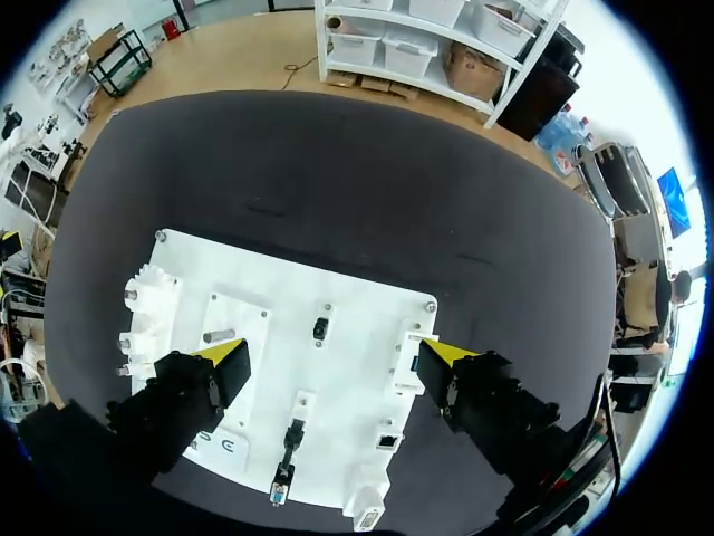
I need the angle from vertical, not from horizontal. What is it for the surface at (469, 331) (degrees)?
90

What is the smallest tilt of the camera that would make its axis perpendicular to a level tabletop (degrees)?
11

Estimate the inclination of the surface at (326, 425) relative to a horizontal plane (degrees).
0

